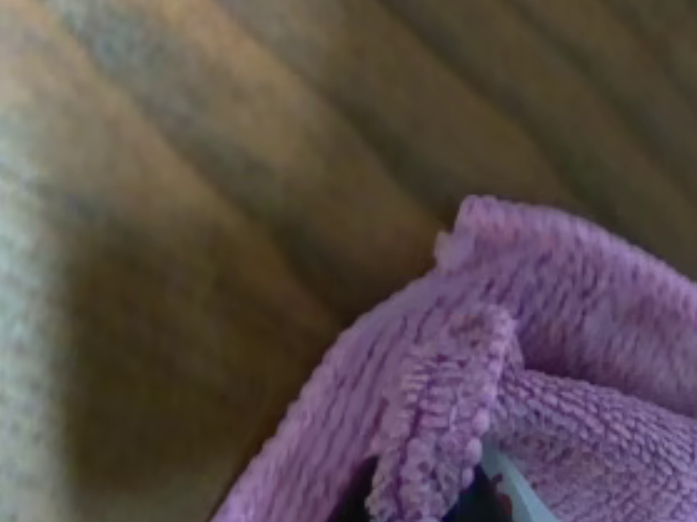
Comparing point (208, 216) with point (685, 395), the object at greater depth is point (685, 395).
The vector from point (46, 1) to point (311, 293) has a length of 4.8 centimetres.
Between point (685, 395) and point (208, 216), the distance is 8.0 centimetres.
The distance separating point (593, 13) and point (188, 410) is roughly 7.9 centimetres.
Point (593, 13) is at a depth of 11.3 centimetres.
